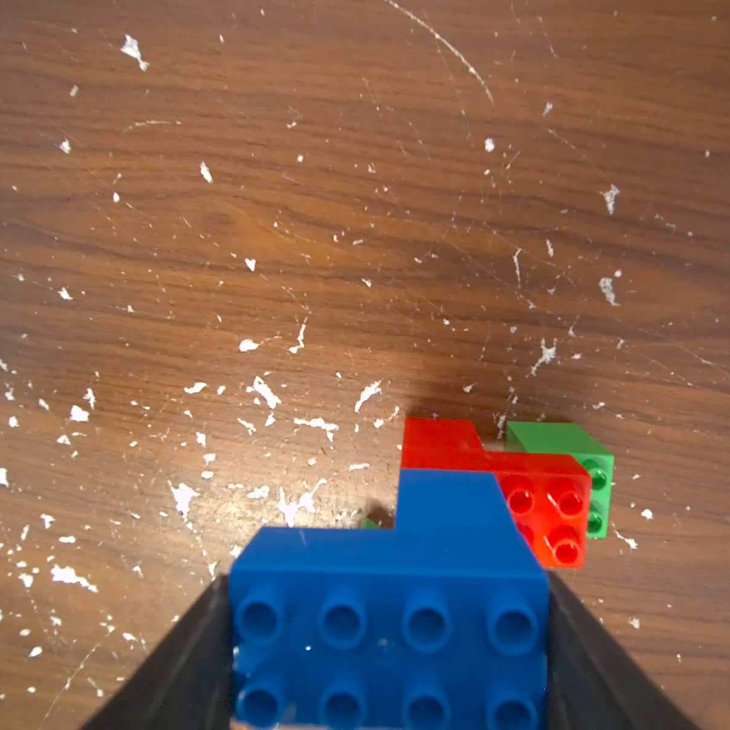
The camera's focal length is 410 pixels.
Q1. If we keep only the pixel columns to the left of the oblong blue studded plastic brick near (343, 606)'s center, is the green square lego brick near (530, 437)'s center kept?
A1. no

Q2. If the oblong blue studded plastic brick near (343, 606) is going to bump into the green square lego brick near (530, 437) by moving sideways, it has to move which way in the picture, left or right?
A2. right

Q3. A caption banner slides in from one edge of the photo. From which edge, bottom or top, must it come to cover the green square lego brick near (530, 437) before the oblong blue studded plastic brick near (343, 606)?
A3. top

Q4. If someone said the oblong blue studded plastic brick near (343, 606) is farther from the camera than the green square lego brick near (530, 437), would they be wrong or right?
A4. wrong

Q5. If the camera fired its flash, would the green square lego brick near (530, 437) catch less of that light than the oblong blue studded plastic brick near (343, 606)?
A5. yes

